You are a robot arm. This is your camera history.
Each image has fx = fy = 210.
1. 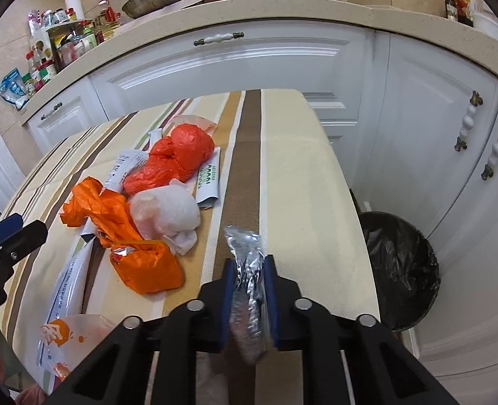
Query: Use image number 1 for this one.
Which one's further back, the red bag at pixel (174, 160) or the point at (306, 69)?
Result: The point at (306, 69).
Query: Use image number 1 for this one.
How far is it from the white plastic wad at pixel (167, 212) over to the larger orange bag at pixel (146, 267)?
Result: 3.7 cm.
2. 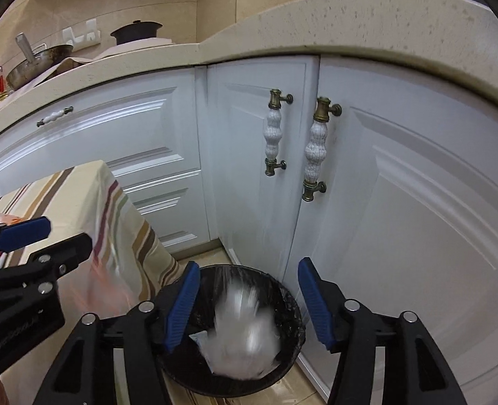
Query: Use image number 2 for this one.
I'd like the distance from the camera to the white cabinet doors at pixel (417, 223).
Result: 13.7 cm.
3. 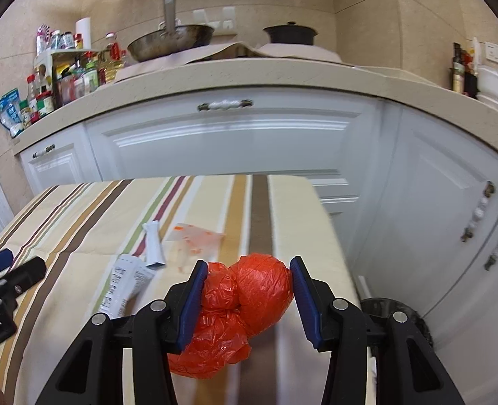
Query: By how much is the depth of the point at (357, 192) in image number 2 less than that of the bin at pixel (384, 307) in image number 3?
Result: 16.7 cm.
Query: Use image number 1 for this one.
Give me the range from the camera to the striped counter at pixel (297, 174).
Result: 18.9 cm.
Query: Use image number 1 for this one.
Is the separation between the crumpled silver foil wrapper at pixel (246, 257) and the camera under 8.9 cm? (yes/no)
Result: No.
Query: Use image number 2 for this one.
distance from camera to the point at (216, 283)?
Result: 41.7 cm.
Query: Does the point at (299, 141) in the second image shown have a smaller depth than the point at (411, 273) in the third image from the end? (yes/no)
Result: Yes.
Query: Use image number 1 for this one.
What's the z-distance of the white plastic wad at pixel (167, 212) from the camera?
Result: 12.5 cm.
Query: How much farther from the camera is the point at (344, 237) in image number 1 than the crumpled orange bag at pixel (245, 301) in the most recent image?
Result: 4.1 cm.
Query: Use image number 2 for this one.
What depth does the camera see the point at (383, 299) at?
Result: 17.9 cm.
